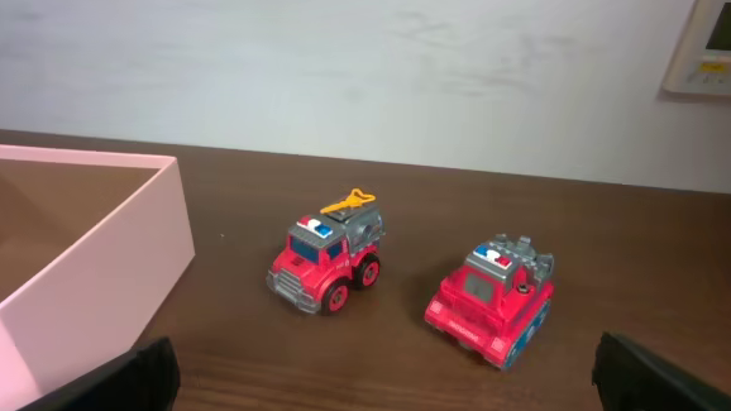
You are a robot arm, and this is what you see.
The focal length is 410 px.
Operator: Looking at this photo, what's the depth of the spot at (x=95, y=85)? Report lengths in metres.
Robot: Around 0.622 m
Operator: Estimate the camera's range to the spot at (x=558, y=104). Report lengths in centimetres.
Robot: Around 55.1 cm
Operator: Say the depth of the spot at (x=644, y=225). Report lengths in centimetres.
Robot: Around 49.1 cm
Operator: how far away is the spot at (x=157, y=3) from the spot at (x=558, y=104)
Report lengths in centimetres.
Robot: Around 56.1 cm
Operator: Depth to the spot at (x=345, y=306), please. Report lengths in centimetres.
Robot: Around 34.9 cm
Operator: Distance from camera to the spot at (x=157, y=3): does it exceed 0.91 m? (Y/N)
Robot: N
